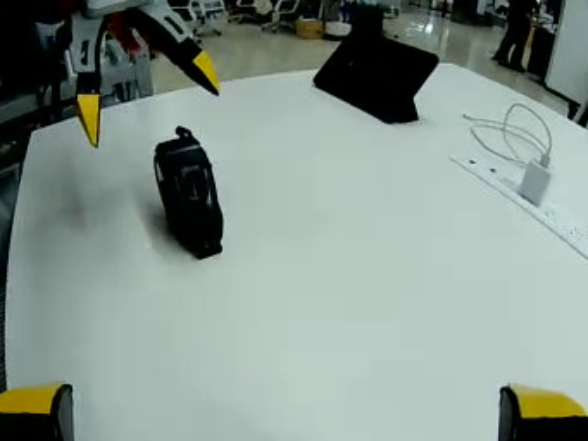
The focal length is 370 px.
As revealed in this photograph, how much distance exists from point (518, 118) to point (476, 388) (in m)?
0.701

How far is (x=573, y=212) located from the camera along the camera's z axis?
41.9 centimetres

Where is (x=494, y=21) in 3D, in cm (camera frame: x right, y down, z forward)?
(362.3, -353.1, 512.8)

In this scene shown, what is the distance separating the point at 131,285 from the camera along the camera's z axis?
0.953ft

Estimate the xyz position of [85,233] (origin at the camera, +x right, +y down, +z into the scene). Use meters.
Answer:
(-0.217, 0.014, 0.338)

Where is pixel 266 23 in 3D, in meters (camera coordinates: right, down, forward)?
(-0.384, -2.973, 4.936)

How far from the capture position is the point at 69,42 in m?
0.265

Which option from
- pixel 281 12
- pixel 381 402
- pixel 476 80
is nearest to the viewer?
pixel 381 402

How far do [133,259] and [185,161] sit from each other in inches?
4.13

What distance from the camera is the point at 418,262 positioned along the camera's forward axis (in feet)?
1.084

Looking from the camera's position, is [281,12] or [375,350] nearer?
[375,350]

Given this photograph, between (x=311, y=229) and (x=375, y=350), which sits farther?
(x=311, y=229)

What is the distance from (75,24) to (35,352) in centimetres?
28.9

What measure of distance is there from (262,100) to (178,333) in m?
0.486

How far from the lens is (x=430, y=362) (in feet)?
0.811

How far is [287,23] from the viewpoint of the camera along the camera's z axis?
4.895 meters

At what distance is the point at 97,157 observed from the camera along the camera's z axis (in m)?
0.464

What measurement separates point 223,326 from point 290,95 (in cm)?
51.2

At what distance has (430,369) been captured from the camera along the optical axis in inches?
9.54

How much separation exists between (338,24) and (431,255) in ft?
16.714

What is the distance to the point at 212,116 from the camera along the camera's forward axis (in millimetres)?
575

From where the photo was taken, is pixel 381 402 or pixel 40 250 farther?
pixel 40 250

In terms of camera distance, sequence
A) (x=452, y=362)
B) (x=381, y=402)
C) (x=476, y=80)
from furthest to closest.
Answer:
(x=476, y=80)
(x=452, y=362)
(x=381, y=402)
